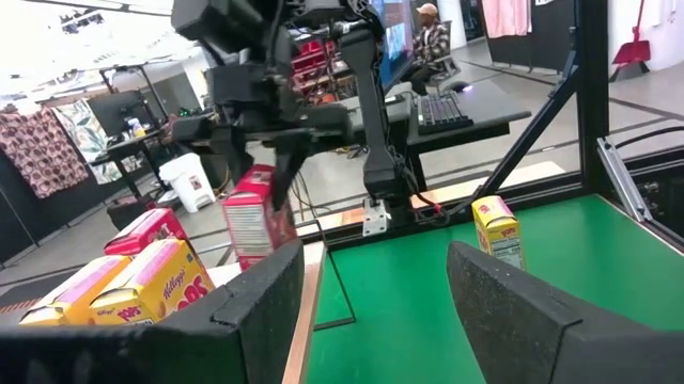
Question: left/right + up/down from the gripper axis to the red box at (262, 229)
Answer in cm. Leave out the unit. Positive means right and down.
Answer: [-8.9, +8.8]

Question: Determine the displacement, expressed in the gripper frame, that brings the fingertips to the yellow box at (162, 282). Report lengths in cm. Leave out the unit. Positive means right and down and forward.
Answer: [-14.6, +9.3, +12.1]

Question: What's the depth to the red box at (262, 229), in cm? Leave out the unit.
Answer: 32.8

